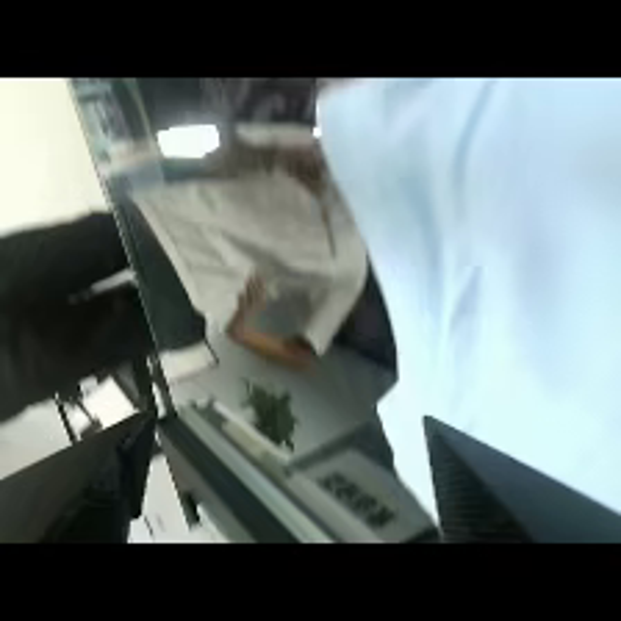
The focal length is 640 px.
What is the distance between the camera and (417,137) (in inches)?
10.82

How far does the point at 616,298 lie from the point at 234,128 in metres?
0.282

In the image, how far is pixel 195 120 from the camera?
47.6 cm

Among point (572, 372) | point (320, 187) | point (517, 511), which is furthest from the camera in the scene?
point (320, 187)

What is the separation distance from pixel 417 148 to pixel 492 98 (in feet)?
0.153

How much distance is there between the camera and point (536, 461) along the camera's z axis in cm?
28.2

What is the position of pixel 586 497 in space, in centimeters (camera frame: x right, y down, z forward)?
(5.7, 2.8, 11.6)

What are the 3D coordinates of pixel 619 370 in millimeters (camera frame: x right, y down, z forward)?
(126, 9, 229)

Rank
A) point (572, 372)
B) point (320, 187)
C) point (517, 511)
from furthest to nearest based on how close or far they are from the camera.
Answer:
point (320, 187)
point (572, 372)
point (517, 511)

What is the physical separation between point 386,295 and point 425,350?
37 mm

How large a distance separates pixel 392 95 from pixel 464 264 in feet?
0.265

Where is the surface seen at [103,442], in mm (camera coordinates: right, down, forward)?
(-37, 22, 141)

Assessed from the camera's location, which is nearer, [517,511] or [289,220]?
[517,511]

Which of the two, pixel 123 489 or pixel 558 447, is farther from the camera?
pixel 558 447

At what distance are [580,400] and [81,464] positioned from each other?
19.9cm

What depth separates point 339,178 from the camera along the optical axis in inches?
13.29

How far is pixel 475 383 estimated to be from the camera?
30.0cm

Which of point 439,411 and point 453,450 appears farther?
point 439,411

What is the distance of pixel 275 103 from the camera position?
14.59 inches

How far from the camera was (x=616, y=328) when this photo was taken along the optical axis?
22.5 cm

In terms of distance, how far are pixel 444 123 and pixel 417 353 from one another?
0.120 m

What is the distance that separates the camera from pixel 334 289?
0.386 meters

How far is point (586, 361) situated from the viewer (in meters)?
0.240
